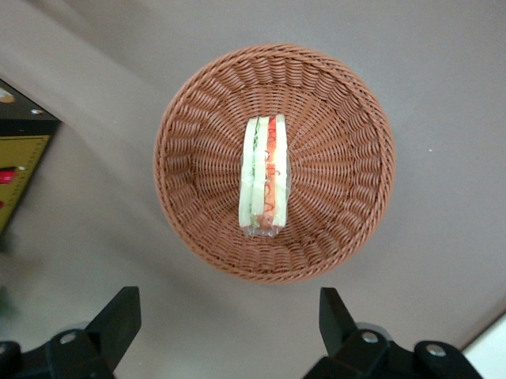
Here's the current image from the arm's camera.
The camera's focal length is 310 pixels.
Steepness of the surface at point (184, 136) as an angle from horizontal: 61 deg
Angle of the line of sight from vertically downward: 13 deg
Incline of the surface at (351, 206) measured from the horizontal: 61 deg
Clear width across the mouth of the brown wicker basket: 27.2 centimetres
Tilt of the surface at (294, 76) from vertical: 31 deg
